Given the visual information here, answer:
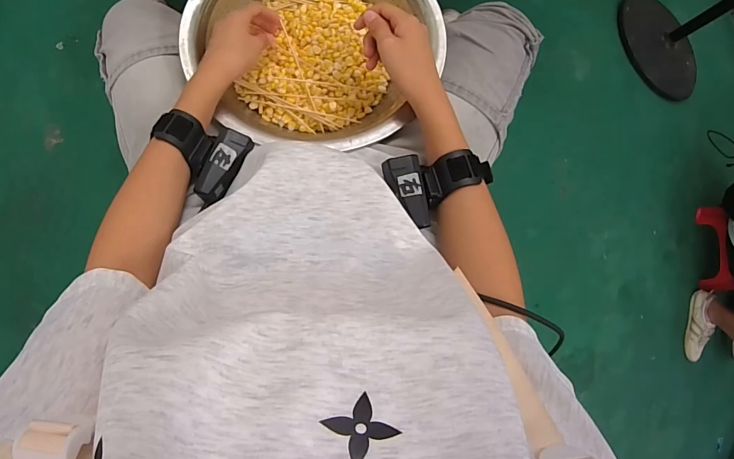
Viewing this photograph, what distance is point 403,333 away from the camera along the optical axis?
0.230 meters

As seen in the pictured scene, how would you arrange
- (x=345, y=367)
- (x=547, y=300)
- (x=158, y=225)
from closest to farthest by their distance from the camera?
1. (x=345, y=367)
2. (x=158, y=225)
3. (x=547, y=300)

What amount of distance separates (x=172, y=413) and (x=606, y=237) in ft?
4.079

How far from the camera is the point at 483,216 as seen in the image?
15.14 inches

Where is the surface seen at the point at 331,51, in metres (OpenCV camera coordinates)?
(-0.040, -0.222, 0.514)

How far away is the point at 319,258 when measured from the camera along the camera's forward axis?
33.5 centimetres

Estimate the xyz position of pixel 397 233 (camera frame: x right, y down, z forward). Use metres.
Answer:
(0.026, 0.004, 0.362)

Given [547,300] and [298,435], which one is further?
[547,300]

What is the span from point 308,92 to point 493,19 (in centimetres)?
28.4

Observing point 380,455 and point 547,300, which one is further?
point 547,300

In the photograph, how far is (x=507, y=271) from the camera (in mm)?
376

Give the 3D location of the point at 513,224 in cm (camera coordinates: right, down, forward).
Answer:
(37.9, -1.1, 108.2)

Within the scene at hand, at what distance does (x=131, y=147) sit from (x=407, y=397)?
16.21 inches

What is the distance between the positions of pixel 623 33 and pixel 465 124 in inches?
46.49

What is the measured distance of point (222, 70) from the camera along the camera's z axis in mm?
398

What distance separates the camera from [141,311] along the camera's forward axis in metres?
0.230

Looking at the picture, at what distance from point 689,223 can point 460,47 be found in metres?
1.245

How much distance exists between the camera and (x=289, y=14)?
521mm

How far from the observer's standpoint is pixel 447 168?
0.397m

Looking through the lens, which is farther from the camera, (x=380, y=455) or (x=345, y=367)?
(x=345, y=367)

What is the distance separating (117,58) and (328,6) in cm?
29.0

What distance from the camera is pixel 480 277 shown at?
0.369m

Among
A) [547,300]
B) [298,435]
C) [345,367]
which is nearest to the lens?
[298,435]
